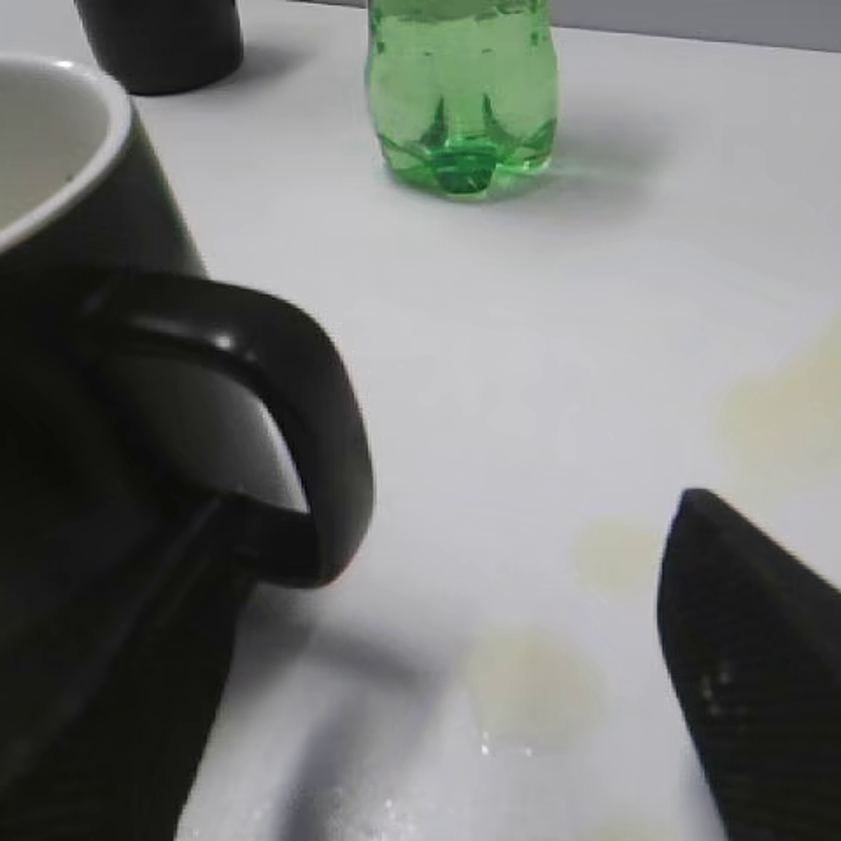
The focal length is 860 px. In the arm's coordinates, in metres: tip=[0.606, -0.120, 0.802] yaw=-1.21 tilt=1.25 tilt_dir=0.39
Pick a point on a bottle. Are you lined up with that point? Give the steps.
Bottle: at (463, 74)
Spot straight below the gripper: (467, 701)
Error right in the picture ≈ 0.007 m
Error up in the picture ≈ 0.168 m
Picture right, in the arm's axes = (cos(yaw), sin(yaw)) = (cos(-1.21), sin(-1.21)) = (0.353, -0.936)
Picture up, in the arm's axes = (-sin(yaw), cos(yaw)) = (0.936, 0.353)
Move = error right × picture right + error up × picture up = 0.007 × (0.353, -0.936) + 0.168 × (0.936, 0.353) = (0.160, 0.053) m
New position = tip + move = (0.606, -0.120) + (0.160, 0.053) = (0.766, -0.067) m
Distance to move = √(0.160² + 0.053²) = 0.169 m
Lined up (within 0.02 m)? 0.169 ≥ 0.02, so no
